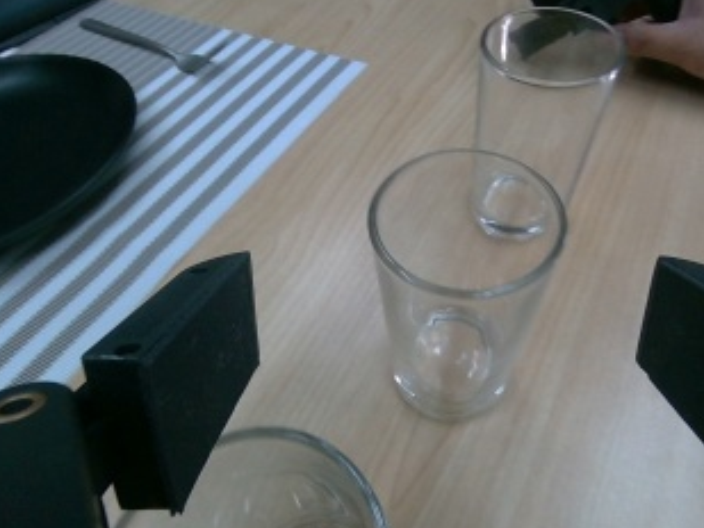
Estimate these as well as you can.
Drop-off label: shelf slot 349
Could you estimate how far the surface at (x=374, y=130) is from the camera? (Unit: centimetres) Reply in plain English.
Answer:
The distance between the lens and the surface at (x=374, y=130) is 35.6 cm.
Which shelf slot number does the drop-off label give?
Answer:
Slot 349
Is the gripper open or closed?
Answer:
The gripper is open.
Given the surface at (x=682, y=126) and the surface at (x=593, y=228), return the one farther from the camera. Reply in plain English.
Answer:
Of the surface at (x=682, y=126) and the surface at (x=593, y=228), the one farther from the camera is the surface at (x=682, y=126).
does the camera sit more than 30 cm from the plate at (x=12, y=153)
Answer:
yes
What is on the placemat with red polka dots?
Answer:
The placemat has grey and white stripes, not red polka dots, and a dark plate and a fork are on it.
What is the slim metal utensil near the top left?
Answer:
A fork
